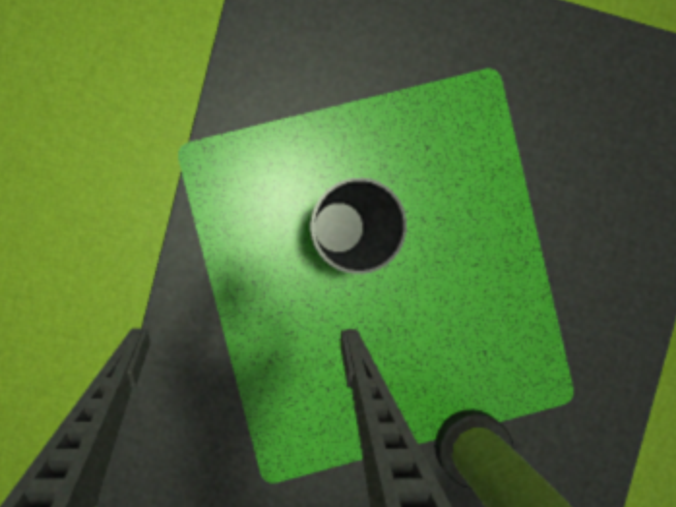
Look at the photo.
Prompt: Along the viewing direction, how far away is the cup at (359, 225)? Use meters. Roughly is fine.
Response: ~0.50 meters

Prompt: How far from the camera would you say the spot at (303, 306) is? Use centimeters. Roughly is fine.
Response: ~50 centimeters

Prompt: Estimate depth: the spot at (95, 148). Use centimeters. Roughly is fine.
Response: ~121 centimeters

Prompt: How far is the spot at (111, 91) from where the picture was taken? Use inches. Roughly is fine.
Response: ~48 inches

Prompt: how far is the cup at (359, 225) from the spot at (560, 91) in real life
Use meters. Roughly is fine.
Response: ~0.30 meters

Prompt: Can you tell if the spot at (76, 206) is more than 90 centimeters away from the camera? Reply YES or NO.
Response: YES

